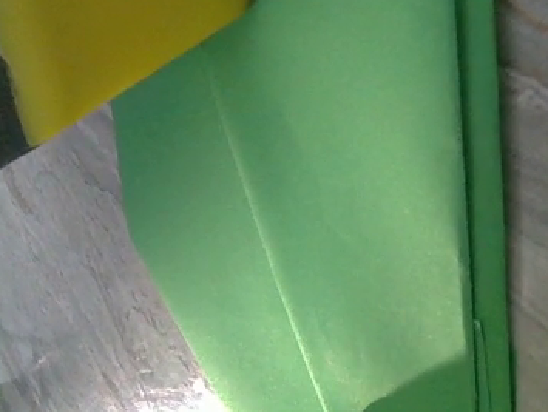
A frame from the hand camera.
The real-world distance between pixel (115, 337) and pixel (178, 42) is approximately 11 centimeters.
The camera is separated from pixel (115, 337) by 17 centimeters.
In the real scene, pixel (39, 59) and pixel (269, 374) are separated by 7 centimeters, point to point.
Looking at pixel (76, 310) and pixel (39, 59), what sits nearer the lens is pixel (39, 59).
In camera coordinates, pixel (269, 374) has a depth of 11 centimeters.
